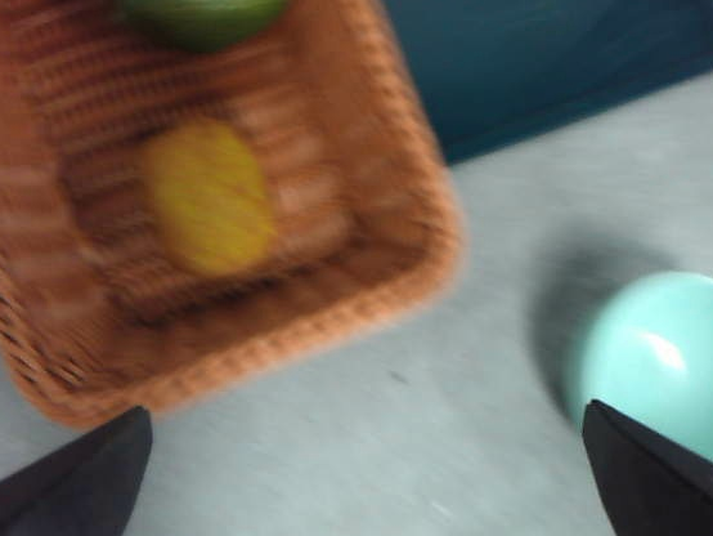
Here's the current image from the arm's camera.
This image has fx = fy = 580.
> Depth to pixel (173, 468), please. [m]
0.292 m
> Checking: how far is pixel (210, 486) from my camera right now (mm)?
295 mm
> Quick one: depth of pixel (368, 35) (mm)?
270 mm
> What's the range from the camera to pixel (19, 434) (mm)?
281 mm
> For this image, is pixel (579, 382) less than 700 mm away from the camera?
yep
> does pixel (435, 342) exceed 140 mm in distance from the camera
yep
